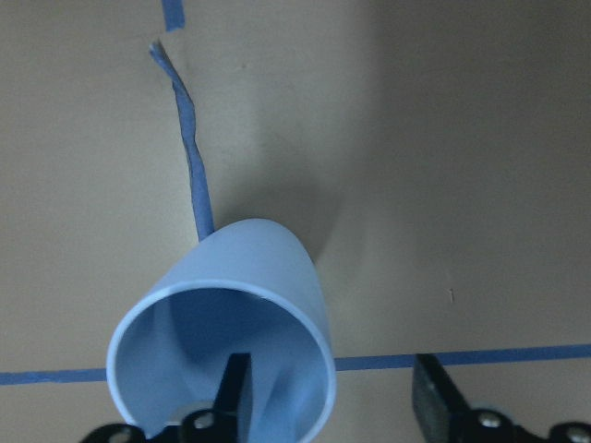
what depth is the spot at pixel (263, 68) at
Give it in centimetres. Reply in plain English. The spot at pixel (263, 68) is at a depth of 21.5 cm.
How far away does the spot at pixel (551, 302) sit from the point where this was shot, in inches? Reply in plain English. The spot at pixel (551, 302) has a depth from the camera of 9.9 in.
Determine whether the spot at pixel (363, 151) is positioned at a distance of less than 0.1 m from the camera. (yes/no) No
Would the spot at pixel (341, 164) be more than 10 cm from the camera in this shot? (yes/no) Yes
